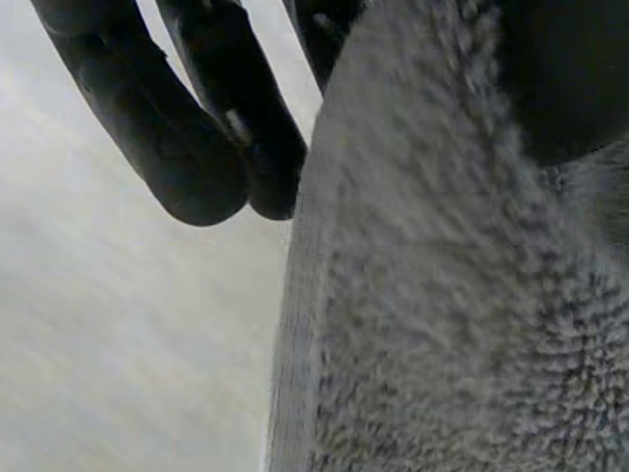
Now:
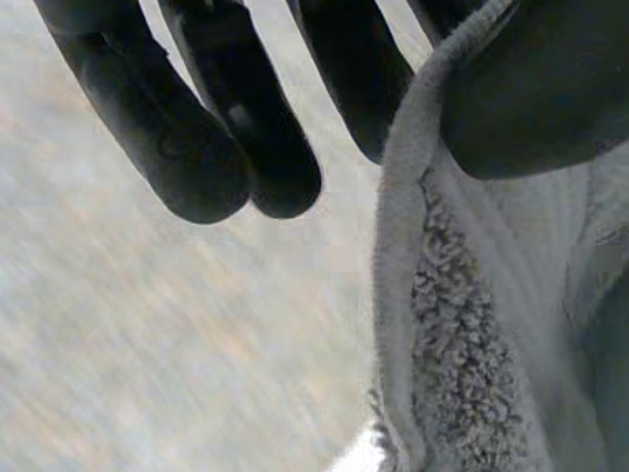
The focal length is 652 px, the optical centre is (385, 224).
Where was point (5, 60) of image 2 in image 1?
[46, 449]
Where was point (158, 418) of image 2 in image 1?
out of view
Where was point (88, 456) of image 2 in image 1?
out of view
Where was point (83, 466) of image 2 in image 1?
out of view
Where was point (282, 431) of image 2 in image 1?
out of view
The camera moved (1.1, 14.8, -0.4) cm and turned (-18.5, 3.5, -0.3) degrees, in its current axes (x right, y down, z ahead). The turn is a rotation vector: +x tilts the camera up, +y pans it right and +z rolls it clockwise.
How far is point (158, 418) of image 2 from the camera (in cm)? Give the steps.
In image 1: out of view, so can't triangulate
Depth ≈ 57.2 cm
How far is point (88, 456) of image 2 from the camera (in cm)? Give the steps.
In image 1: out of view, so can't triangulate
Depth ≈ 56.0 cm
